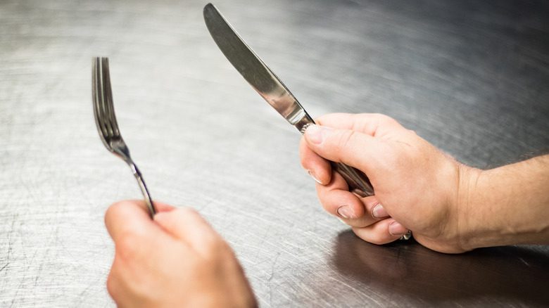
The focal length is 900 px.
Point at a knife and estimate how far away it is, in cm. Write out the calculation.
Pixel: (272, 89)
Edges: (203, 12), (368, 195)
Apparent size = sqrt((368 - 203)^2 + (195 - 12)^2) = 246 px
True size ≈ 19.9 cm
Depth = focal length * true size / apparent size = 900 * 19.9 / 246 = 72.8 cm
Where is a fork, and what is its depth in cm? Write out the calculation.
Pixel: (111, 123)
Edges: (93, 58), (150, 216)
Apparent size = sqrt((150 - 93)^2 + (216 - 58)^2) = 168 px
True size ≈ 12.6 cm
Depth = focal length * true size / apparent size = 900 * 12.6 / 168 = 67.5 cm
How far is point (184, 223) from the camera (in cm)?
57.5
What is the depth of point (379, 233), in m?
0.709
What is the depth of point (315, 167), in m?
0.738
